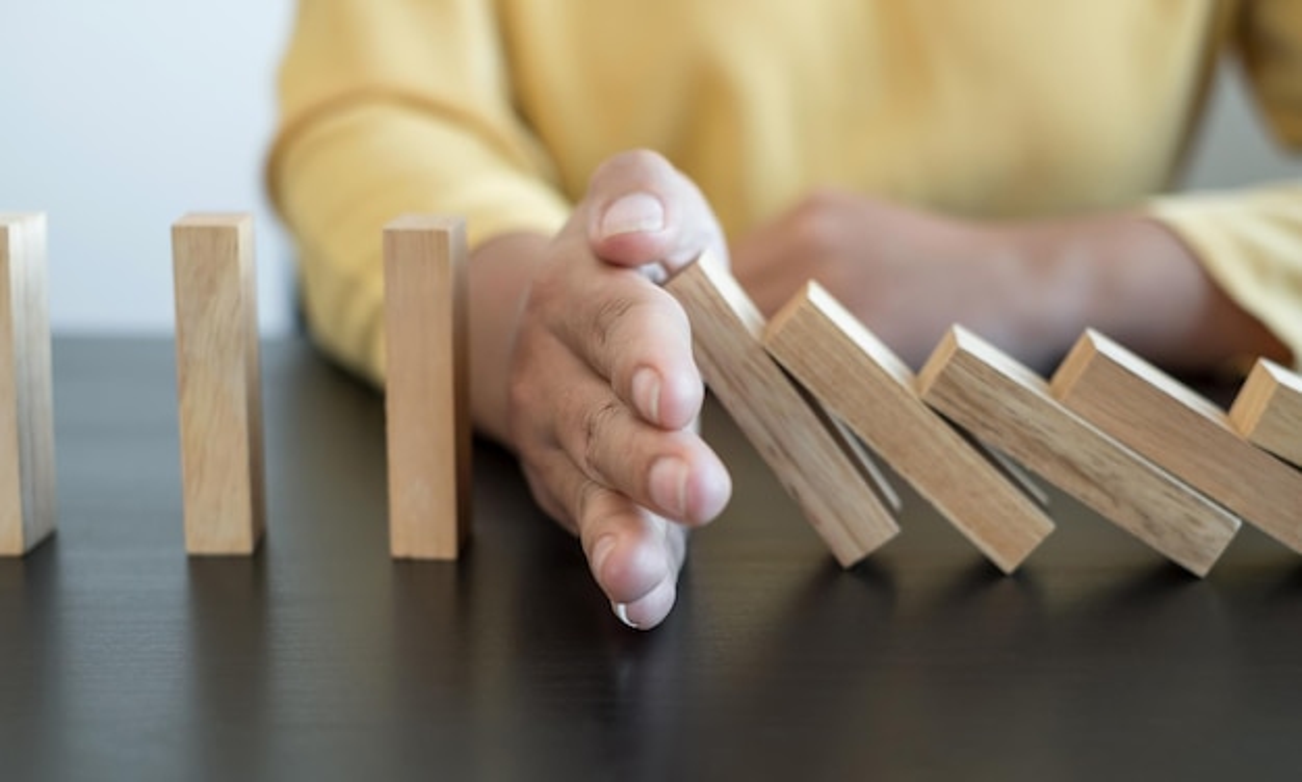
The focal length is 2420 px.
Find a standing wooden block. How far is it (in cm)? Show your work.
Position in the image: (427, 385)
Endpoints: (423, 215), (431, 556)
Size in pixels = √((431 − 423)² + (556 − 215)²) = 341 px
Real size ≈ 7.5 cm
Distance from the camera = focal length × real size / size in pixels = 2420 × 7.5 / 341 = 53.2 cm
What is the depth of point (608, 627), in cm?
48.2
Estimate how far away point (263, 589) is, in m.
0.507
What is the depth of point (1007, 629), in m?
0.489
